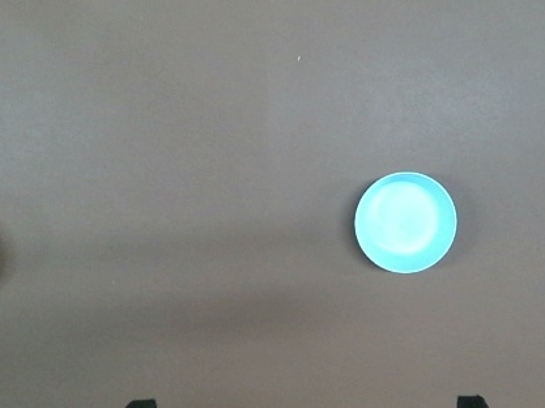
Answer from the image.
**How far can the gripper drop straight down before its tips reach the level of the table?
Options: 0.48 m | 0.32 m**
0.48 m

